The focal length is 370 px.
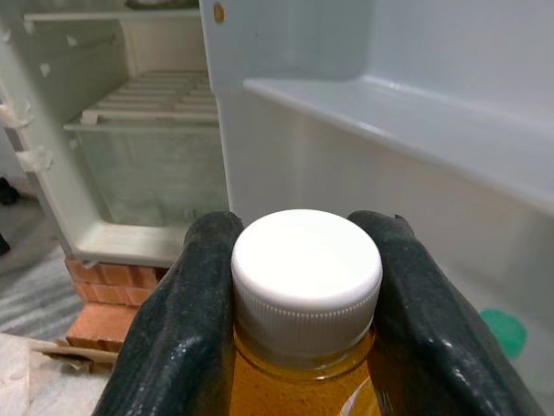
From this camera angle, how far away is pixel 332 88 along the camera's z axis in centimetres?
30.0

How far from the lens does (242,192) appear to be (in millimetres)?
409

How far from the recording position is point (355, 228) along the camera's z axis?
76mm

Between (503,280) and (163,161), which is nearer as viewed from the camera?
(503,280)

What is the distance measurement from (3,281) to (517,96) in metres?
1.207

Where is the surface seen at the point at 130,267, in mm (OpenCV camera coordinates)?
(-305, 123, 759)

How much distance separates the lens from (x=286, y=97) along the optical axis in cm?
29.6

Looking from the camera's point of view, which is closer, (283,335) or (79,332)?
(283,335)

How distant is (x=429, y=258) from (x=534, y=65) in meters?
0.197

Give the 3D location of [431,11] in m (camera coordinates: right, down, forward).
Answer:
(0.101, -0.128, 0.240)

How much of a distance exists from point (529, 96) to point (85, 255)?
0.759 meters

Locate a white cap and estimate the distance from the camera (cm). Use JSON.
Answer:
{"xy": [305, 264], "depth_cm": 6.7}

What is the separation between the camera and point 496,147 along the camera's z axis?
0.211 metres

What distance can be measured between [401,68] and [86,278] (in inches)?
30.56

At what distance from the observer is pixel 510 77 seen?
0.217 meters

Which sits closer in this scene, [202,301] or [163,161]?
[202,301]

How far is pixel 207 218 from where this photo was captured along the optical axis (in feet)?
0.280

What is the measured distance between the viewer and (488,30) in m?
0.218
